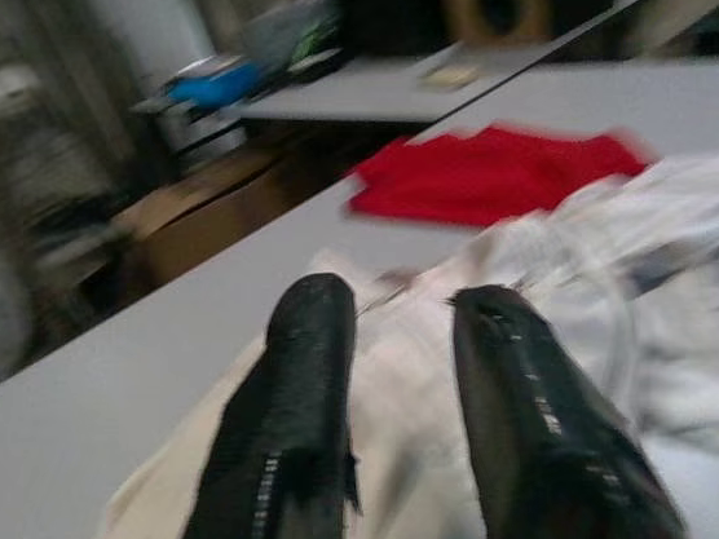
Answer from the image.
(1) Distance from camera: which is greater, the point at (564, 207) or the point at (511, 296)?
Solution: the point at (564, 207)
(2) How far is the point at (613, 250) from where the picture was taken?
Solution: 0.329 m
(3) Give me the range from the camera to the point at (286, 414).
Solution: 0.062 m
(4) From the camera's point of view, is the point at (519, 29) or the point at (405, 142) farther away?
Solution: the point at (519, 29)
(5) What is the distance between the point at (286, 414) and the point at (564, 207), measured point to point?
Solution: 0.369 m
(6) How far does the point at (311, 403) sit from the point at (511, 296)?
Solution: 0.040 m
(7) What is the distance between the camera and the point at (311, 403)?
Solution: 0.063 m
(8) From the point at (613, 250), how far is the point at (405, 142)?
Solution: 0.381 m
